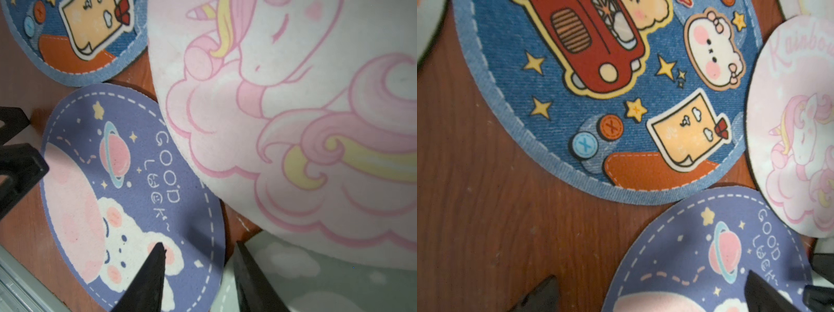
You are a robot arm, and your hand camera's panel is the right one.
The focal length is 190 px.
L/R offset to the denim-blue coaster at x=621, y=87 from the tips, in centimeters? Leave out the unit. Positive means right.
-1.8
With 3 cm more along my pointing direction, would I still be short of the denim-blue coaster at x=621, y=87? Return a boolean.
true
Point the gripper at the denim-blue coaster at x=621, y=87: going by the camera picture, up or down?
up
